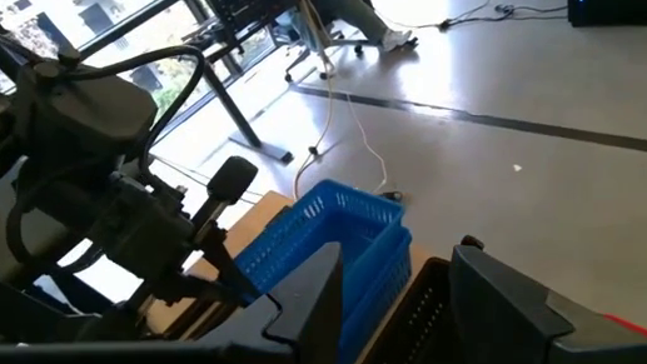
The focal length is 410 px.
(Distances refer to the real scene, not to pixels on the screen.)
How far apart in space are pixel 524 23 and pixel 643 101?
3.970 feet

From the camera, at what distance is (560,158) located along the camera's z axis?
1.77 m

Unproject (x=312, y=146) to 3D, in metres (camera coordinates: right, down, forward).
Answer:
(-0.068, -0.231, 2.701)

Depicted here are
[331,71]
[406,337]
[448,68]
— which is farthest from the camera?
[331,71]

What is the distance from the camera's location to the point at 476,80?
2.51m

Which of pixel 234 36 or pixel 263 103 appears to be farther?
pixel 263 103

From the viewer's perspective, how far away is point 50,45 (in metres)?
3.10

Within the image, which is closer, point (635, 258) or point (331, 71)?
point (635, 258)

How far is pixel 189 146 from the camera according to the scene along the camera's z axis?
3.36 m

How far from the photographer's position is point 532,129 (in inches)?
78.49

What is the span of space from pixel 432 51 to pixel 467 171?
54.74 inches

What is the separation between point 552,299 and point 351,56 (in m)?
3.59

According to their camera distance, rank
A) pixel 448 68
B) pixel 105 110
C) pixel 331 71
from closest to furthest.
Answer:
pixel 105 110
pixel 448 68
pixel 331 71

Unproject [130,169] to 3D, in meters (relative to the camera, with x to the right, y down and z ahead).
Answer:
(-0.153, -0.010, 0.337)

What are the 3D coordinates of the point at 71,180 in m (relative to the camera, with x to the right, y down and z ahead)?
(-0.187, -0.001, 0.317)

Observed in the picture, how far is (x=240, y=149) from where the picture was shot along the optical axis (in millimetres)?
3025

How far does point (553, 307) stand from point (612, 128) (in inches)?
86.03

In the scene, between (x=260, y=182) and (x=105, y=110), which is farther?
(x=260, y=182)

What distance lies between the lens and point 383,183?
215.8 centimetres

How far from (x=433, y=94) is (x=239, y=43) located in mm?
1225

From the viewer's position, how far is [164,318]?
0.75 m

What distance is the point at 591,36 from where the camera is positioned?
2359 millimetres

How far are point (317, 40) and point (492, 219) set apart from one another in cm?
194.2
